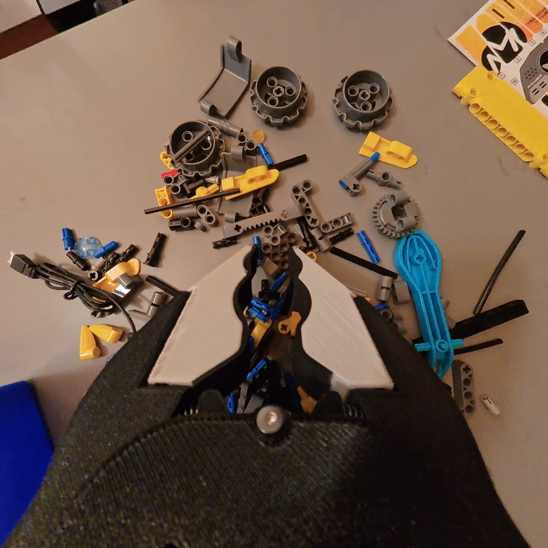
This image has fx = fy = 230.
**Please verify whether the lens is less than 30 centimetres from the grey table at 89,118.**
yes

**Tell which is farther away: pixel 114,392 or the sticker sheet at 504,29.**
the sticker sheet at 504,29

**Find the distance between pixel 259,112 and the camera.**
16.0 centimetres

**Length of the straight line joining the sticker sheet at 504,29 and the grey table at 89,118?**
30.8 centimetres

**What's the camera's distance to the yellow beam at 504,118?**
15.4 centimetres

**Camera-to-toothed rack at 258,223 range?**
14.9 centimetres

**Where along the depth axis is pixel 358,154, counting from the camera?**
16.3 centimetres

